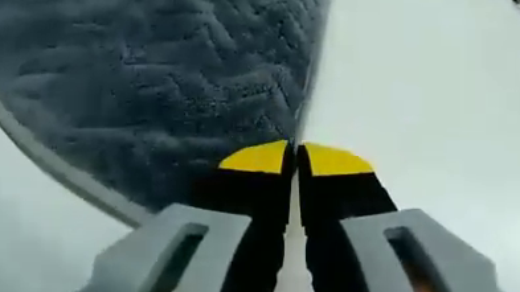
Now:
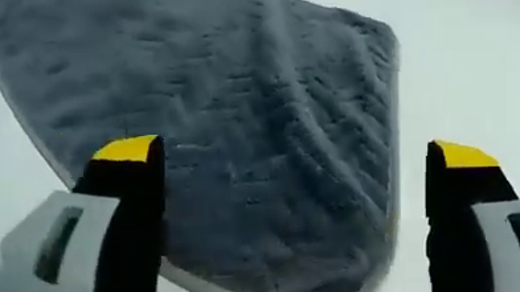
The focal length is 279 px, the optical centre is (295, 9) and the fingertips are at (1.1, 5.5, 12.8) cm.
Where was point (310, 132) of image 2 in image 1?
[225, 23]
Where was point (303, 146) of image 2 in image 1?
[211, 32]
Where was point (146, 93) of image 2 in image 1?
out of view
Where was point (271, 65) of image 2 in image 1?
out of view
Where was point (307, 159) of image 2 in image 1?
[212, 46]
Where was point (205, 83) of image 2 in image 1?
out of view
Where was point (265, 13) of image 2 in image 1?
out of view
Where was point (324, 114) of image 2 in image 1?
[246, 5]
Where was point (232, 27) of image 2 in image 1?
out of view
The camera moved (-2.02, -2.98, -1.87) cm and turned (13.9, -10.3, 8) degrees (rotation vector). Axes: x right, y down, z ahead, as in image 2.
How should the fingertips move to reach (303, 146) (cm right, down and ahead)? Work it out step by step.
Match in image 1: (211, 32)
Lens distortion: too large to triangulate
Depth by eye ≈ 15.5 cm
Right of the camera ≈ 0.5 cm
Down from the camera ≈ 8.3 cm
From the fingertips = (right, down, depth) − fingertips = (0.5, 8.3, 15.5) − (1.1, 5.5, 12.8) = (-0.6, 2.8, 2.7) cm
Is that point where the fingertips would close? no
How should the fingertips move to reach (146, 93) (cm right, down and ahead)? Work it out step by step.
Match in image 1: out of view, so can't triangulate
Depth by eye ≈ 17.8 cm
Right of the camera ≈ -11.0 cm
Down from the camera ≈ 6.2 cm
From the fingertips = (right, down, depth) − fingertips = (-11.0, 6.2, 17.8) − (1.1, 5.5, 12.8) = (-12.1, 0.7, 5.0) cm
Is that point where the fingertips would close? no
